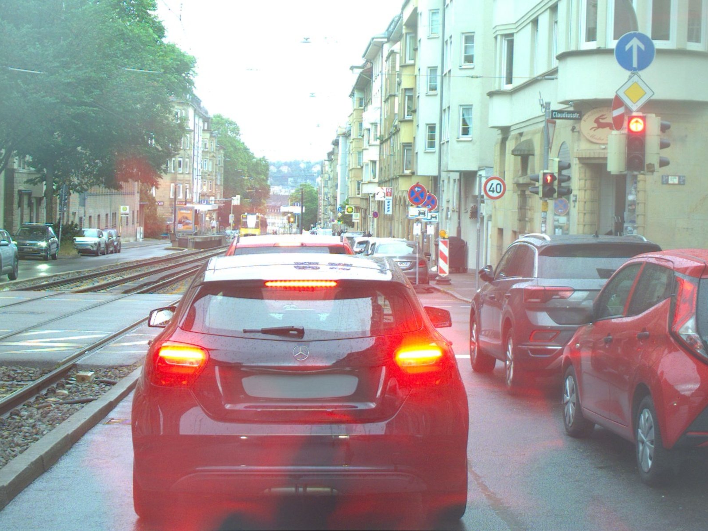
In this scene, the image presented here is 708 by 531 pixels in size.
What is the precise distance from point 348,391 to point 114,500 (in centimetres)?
128

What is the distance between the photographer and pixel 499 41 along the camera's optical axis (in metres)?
56.6

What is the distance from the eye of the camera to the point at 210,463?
749 centimetres

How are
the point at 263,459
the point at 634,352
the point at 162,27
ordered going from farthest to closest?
the point at 162,27, the point at 634,352, the point at 263,459

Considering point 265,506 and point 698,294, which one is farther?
point 698,294

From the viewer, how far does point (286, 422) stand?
298 inches

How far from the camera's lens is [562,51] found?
136ft

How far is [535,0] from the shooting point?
46332 millimetres

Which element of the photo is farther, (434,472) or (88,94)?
(88,94)

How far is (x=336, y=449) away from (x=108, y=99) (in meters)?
52.7

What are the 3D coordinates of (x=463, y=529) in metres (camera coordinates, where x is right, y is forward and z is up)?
(0.57, 7.87, -1.36)

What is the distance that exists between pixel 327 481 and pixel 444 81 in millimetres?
66189

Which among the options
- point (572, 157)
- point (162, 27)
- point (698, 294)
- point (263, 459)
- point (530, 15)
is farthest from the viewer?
point (162, 27)

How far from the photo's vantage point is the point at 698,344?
29.9ft

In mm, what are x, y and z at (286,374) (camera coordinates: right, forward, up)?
(-339, 7564, -541)

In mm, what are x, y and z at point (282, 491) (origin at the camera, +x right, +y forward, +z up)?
(-353, 7467, -1105)

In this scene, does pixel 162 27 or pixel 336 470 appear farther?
pixel 162 27

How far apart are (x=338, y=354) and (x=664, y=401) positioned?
2.58m

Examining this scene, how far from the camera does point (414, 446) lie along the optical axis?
25.0ft

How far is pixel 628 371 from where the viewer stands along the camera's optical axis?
10.1 meters

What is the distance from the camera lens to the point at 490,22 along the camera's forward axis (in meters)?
56.7

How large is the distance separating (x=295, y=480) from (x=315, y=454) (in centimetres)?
16

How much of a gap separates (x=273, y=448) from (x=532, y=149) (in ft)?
118
